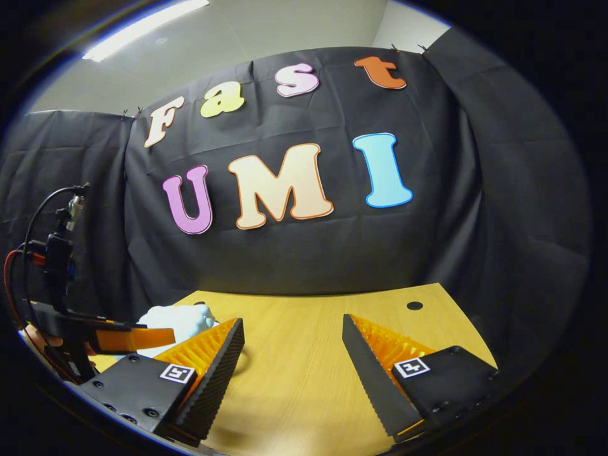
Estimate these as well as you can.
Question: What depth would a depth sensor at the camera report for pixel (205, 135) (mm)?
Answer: 835mm

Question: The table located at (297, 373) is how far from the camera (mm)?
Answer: 370mm

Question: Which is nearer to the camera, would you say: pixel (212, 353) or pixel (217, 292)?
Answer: pixel (212, 353)

